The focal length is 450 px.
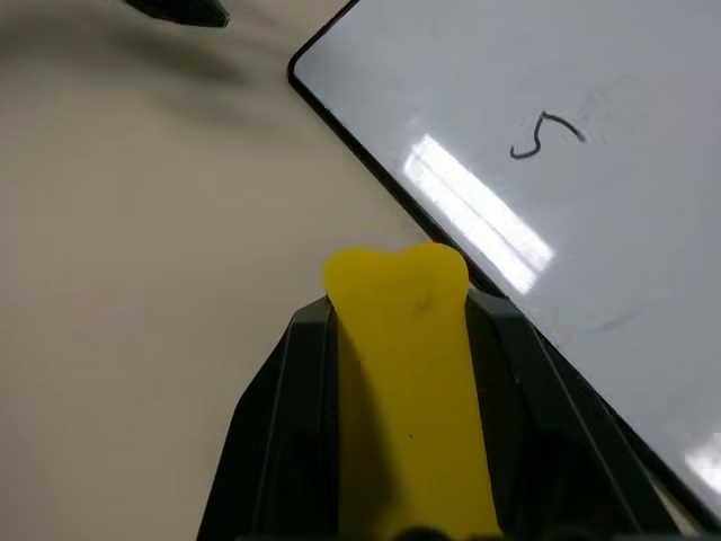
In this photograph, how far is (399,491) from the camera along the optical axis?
7.7 centimetres

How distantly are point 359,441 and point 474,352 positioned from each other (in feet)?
0.09

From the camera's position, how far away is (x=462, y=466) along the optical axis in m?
0.08

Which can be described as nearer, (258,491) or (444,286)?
(258,491)

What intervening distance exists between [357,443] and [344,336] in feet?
0.07

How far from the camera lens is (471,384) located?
8.4 centimetres

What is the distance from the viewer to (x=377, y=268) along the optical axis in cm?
9.4

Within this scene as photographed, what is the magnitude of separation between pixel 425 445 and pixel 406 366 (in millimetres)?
15

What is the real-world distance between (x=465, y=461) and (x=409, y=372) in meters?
0.02

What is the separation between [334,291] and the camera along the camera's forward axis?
0.302 feet

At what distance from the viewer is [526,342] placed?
7.1 cm

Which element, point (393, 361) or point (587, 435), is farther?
point (393, 361)

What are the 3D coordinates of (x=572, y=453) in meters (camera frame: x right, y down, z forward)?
(0.029, 0.024, 0.059)

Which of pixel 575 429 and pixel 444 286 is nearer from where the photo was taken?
pixel 575 429

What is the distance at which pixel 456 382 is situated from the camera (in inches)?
3.31

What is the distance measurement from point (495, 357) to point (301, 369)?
32 mm

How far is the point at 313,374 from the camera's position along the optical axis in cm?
6.8

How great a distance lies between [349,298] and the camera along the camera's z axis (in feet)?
0.30

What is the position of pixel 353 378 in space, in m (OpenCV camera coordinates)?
(0.000, 0.021, 0.085)

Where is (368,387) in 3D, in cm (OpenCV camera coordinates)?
(0.3, 2.2, 8.5)
